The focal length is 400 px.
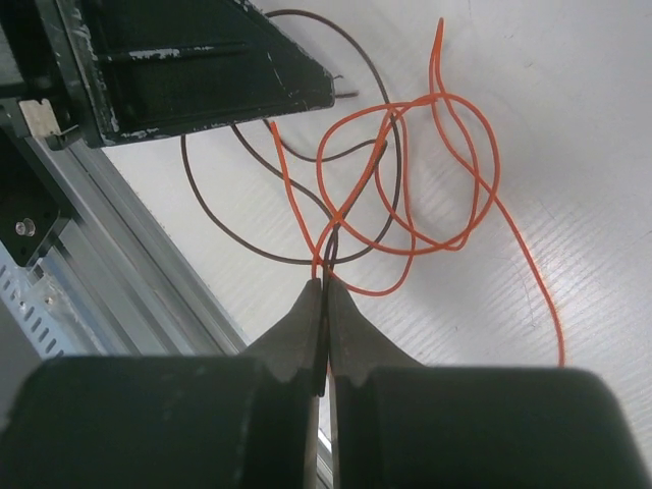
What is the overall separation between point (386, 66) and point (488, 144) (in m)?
0.064

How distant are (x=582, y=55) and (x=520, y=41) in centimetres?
2.6

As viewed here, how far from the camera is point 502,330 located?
0.192 meters

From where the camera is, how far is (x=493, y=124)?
0.607 ft

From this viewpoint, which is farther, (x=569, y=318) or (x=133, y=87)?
(x=569, y=318)

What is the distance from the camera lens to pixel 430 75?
0.632 ft

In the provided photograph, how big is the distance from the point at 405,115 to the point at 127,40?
12.8cm

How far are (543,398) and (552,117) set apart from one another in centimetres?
18.1

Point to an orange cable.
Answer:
(438,98)

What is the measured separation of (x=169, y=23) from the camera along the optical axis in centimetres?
12.2

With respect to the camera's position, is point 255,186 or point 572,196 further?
point 255,186

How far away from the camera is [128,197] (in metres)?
0.268

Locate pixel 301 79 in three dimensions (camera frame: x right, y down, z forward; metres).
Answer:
(-0.010, -0.062, 0.145)

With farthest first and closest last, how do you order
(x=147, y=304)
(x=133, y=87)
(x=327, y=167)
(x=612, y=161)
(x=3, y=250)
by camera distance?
(x=3, y=250) > (x=147, y=304) > (x=327, y=167) > (x=612, y=161) > (x=133, y=87)

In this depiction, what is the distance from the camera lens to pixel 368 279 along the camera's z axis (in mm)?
214

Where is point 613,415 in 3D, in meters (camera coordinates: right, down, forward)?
(0.023, 0.013, 0.031)

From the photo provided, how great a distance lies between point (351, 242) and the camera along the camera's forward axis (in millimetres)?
215

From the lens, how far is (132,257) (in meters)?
0.271
